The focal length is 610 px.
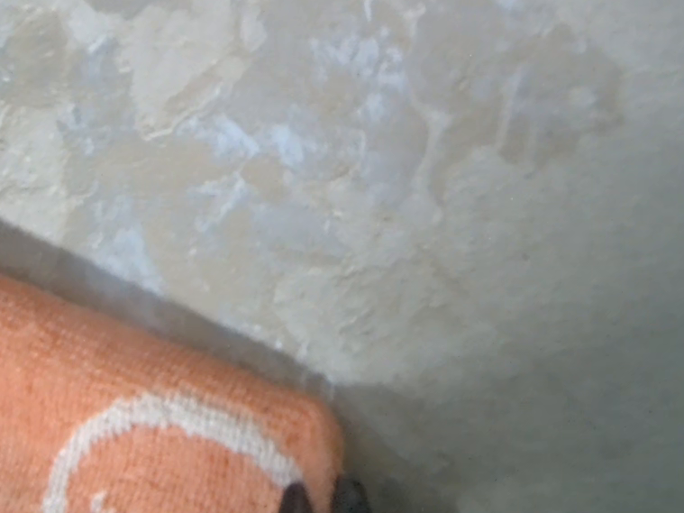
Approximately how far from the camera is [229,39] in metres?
0.106

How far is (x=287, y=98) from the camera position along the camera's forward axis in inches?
4.11

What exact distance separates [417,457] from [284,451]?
21 millimetres

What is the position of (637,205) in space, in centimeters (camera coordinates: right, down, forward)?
(4.4, -0.8, 9.3)

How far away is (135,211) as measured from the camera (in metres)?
0.111

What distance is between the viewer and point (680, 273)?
93 millimetres

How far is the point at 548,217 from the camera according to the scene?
96 mm

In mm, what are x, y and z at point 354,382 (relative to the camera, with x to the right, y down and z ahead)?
(2, 19, 103)

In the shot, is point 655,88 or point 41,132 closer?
point 655,88

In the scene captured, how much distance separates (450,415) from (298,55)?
61 millimetres

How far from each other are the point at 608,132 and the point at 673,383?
36 mm

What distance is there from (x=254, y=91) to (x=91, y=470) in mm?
66

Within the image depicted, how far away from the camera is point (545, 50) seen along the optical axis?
95mm

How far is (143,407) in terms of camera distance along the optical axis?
10.3cm

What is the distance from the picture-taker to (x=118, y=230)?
112 millimetres

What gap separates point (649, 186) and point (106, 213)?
0.092m

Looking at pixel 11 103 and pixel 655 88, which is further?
pixel 11 103

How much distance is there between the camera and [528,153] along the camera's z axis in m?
0.096

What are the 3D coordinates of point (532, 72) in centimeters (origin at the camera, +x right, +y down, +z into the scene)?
(3.0, -2.8, 9.6)

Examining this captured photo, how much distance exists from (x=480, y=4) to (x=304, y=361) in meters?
0.063
